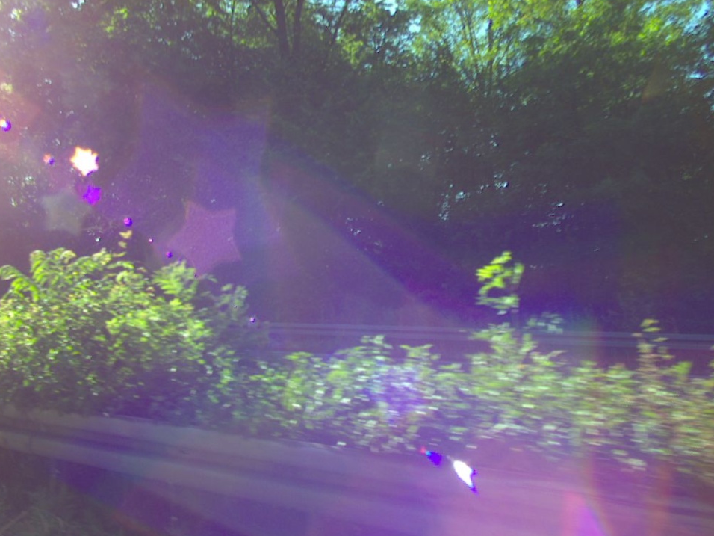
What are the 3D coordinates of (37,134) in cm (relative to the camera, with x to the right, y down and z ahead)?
(-2118, -877, 4691)

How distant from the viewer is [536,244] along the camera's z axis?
68.6 ft

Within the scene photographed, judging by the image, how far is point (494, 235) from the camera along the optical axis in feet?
69.6

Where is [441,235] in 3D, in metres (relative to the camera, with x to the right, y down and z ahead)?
(2.39, -0.94, 23.35)

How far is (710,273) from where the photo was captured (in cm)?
1921

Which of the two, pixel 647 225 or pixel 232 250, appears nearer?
pixel 647 225

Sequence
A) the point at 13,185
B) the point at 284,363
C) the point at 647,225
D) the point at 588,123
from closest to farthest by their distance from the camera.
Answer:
1. the point at 284,363
2. the point at 588,123
3. the point at 647,225
4. the point at 13,185

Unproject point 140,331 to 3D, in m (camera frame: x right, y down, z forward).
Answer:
(-1.21, 0.35, 4.04)

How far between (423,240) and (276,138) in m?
5.21

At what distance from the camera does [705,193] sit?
2088 cm

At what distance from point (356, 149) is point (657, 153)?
735 cm

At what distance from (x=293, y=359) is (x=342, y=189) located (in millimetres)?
16976

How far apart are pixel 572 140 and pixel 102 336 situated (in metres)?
17.3

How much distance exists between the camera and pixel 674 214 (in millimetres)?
20102

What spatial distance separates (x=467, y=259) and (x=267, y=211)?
5.85 meters

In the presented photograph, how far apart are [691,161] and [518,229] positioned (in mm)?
5406

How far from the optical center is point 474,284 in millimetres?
21370

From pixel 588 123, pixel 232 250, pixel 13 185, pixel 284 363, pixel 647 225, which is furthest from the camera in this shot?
pixel 13 185

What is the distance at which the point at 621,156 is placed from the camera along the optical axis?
18.2 meters

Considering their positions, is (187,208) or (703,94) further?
(187,208)

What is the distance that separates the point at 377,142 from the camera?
22.0 meters

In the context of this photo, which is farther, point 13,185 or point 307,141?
point 13,185

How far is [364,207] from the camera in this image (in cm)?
2230
